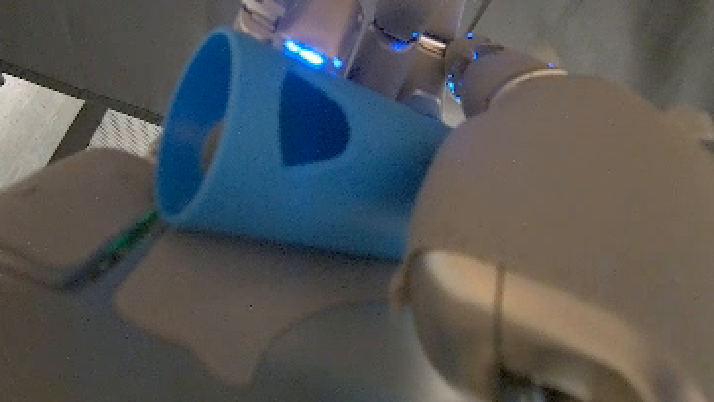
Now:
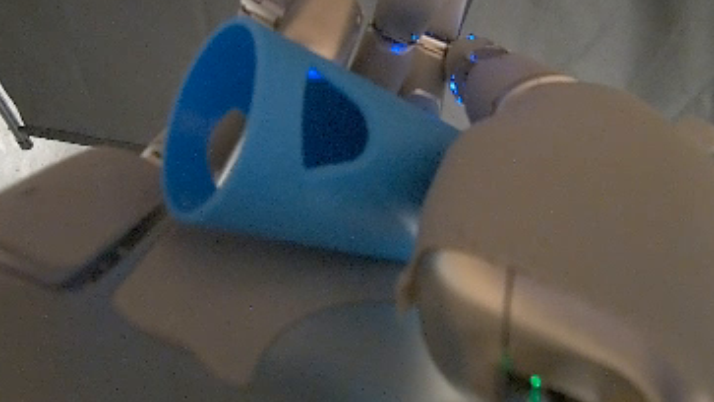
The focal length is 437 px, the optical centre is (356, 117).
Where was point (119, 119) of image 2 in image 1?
[100, 71]
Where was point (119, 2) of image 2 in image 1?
out of view
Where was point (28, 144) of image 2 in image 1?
out of view
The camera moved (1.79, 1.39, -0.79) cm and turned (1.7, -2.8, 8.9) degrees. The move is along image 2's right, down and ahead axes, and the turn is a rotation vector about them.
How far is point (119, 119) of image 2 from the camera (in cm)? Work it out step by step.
Same point in image 1: (100, 71)
Lens distortion: small
With the camera's turn undone = (100, 71) rotated by (-1.7, 2.8, -8.9) degrees = (125, 122)
Shift in x = 125 - 119 = 6 px, too small to triangulate
Estimated depth: about 81.9 cm
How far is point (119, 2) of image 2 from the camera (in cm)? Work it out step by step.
Same point in image 1: out of view, so can't triangulate
Estimated depth: about 63.3 cm
